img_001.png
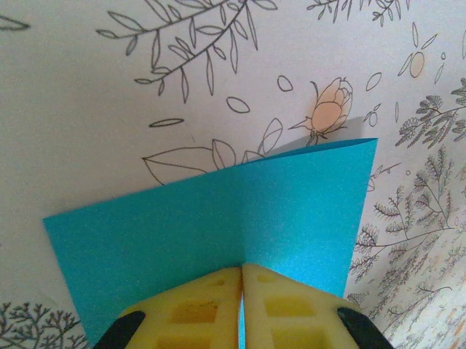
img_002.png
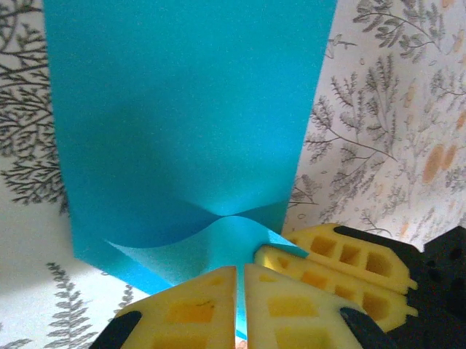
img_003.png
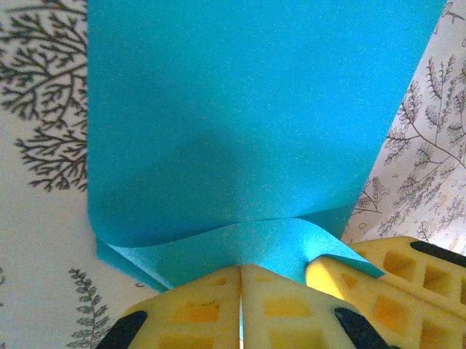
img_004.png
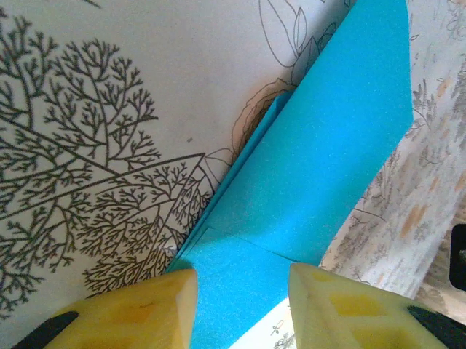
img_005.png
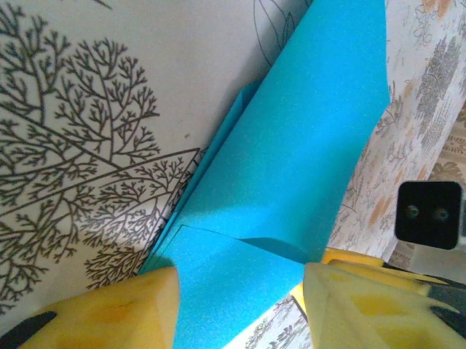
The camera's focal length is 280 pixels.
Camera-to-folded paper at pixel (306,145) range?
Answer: 11.0 centimeters.
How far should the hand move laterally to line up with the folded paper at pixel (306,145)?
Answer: 2.5 centimeters right.
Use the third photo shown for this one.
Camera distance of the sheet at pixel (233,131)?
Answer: 7.1 centimeters.
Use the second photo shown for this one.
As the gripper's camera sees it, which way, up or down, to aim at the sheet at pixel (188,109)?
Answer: Up.
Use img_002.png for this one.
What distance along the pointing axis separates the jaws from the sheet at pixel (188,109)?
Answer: 2.7 centimeters.
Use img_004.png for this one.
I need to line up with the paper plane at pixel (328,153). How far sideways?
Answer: 3.4 centimeters right.
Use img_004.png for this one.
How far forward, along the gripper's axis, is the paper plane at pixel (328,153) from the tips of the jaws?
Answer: 3.4 centimeters.
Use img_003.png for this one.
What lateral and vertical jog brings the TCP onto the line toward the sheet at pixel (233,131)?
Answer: 0.2 centimeters left and 5.1 centimeters up.
